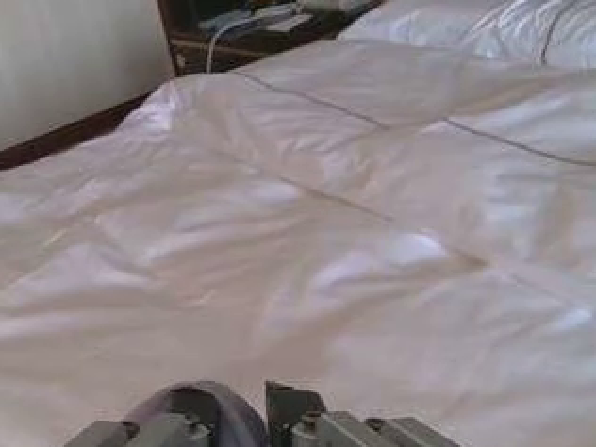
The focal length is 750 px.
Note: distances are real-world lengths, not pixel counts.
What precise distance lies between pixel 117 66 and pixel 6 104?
58.6 centimetres

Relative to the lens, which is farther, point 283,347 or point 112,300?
point 112,300

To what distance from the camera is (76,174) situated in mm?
1375

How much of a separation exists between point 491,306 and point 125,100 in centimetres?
316.6

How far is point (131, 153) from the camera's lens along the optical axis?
143.6 centimetres

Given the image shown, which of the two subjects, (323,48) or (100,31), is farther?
(100,31)

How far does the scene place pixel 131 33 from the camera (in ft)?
11.779

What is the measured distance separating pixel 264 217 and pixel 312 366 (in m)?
0.358

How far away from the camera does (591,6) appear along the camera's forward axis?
1463 millimetres

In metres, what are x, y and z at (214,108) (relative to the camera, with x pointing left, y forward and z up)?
(0.163, 1.427, 0.221)

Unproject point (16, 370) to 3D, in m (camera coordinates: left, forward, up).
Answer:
(0.317, 0.802, -0.166)

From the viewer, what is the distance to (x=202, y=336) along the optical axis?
81.2 cm

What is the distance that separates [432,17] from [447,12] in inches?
1.34

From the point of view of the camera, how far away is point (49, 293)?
0.951 meters

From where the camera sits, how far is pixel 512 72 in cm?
126.1

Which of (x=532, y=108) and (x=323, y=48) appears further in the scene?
(x=323, y=48)

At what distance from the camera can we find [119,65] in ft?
11.813

